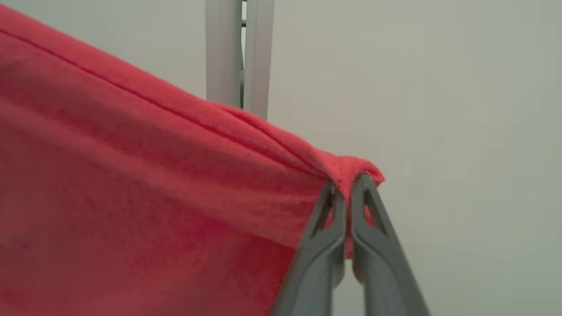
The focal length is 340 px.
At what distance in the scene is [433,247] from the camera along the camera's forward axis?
39.8cm

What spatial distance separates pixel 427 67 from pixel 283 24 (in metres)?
0.159

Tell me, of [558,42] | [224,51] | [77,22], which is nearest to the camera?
[558,42]

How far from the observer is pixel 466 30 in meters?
0.309

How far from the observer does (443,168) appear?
361mm

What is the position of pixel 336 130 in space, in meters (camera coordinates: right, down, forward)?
(0.064, -0.031, 0.385)

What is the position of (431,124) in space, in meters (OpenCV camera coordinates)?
(0.165, -0.037, 0.349)

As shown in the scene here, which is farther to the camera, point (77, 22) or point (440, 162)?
point (77, 22)

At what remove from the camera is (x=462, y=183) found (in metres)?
0.360

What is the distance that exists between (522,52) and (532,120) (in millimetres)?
73

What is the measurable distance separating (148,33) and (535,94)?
0.437 metres

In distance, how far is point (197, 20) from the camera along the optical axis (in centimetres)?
40.0

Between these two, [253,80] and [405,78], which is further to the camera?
[253,80]

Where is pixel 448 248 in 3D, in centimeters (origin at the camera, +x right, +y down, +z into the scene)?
(20.8, 11.3, 39.2)

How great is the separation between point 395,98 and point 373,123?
3.6 centimetres

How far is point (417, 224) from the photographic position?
1.292 feet

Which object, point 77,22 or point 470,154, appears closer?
point 470,154

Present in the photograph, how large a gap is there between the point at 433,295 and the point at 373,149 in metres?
0.222

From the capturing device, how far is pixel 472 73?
0.319 m

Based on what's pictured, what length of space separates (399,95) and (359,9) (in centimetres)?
9.7

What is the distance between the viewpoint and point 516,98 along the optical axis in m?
0.314

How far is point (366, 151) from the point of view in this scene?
381mm

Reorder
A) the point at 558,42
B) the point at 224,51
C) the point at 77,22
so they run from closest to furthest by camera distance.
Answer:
the point at 558,42 < the point at 224,51 < the point at 77,22
